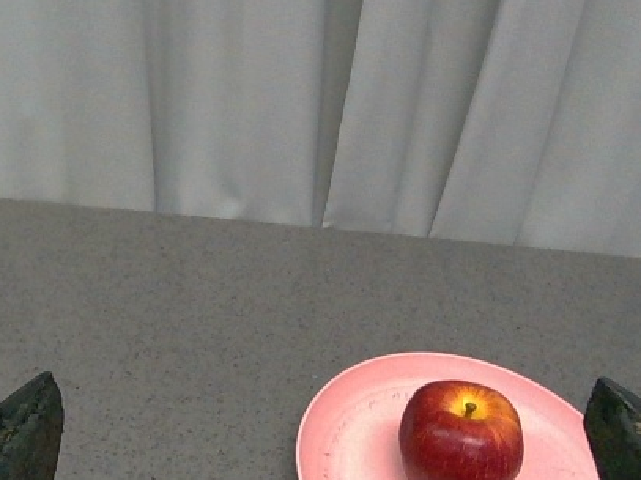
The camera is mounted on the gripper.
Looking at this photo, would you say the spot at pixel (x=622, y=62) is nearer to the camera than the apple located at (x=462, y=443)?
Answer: No.
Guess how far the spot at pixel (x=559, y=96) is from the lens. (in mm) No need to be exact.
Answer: 685
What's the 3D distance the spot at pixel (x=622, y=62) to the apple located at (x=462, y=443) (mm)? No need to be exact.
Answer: 462
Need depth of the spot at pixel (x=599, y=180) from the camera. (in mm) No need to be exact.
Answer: 725
